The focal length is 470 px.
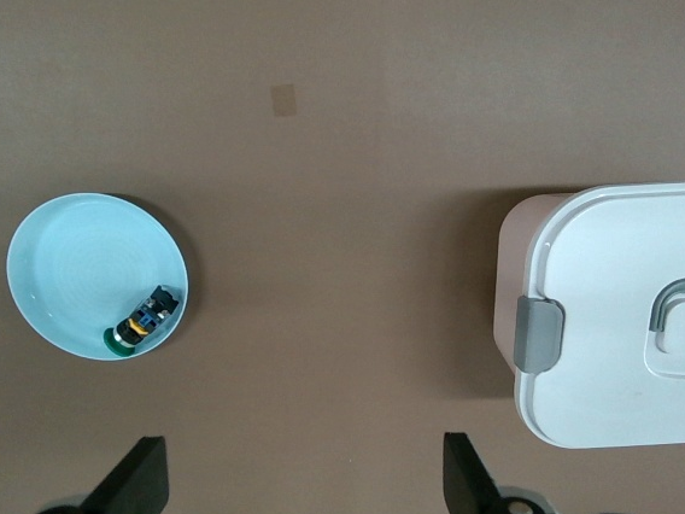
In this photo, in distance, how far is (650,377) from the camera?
0.403 m

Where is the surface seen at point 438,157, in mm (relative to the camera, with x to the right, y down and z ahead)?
(101, -105, 495)

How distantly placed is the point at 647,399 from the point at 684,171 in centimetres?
26.5

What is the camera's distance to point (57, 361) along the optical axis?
1.750ft

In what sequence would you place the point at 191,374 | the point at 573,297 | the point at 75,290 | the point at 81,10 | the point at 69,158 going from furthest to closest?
the point at 191,374
the point at 75,290
the point at 69,158
the point at 81,10
the point at 573,297

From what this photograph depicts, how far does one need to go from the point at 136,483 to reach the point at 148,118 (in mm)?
421

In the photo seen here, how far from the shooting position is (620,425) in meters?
0.415

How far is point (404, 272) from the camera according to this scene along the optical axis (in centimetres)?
52.7

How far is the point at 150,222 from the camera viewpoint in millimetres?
491

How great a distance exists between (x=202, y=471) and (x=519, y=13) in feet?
2.073

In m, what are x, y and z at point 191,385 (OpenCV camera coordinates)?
(-0.180, 0.153, 0.550)

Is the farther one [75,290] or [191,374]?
[191,374]

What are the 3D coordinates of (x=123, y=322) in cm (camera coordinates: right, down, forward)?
(-23.3, 7.0, 49.2)

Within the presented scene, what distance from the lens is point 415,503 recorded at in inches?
24.16

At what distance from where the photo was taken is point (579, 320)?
0.385m

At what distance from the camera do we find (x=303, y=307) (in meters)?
0.532

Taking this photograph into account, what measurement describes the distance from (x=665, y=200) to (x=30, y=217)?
0.579 metres

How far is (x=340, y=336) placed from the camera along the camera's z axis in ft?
1.782

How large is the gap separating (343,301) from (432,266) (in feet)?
0.354

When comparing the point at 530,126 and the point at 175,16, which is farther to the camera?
the point at 530,126

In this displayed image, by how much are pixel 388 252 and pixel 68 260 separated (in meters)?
0.349

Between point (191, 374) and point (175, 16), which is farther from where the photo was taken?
point (191, 374)

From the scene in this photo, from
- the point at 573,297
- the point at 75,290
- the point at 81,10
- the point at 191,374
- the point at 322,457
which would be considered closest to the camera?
the point at 573,297
